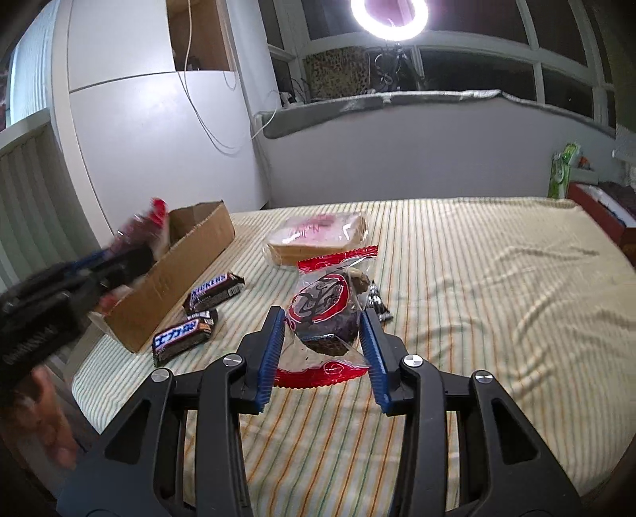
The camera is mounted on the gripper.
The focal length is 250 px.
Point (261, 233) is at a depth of thirty-seven centimetres.
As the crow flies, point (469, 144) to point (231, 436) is eighty-five centimetres.
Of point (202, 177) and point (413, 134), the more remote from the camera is point (413, 134).
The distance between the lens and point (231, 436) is four centimetres.
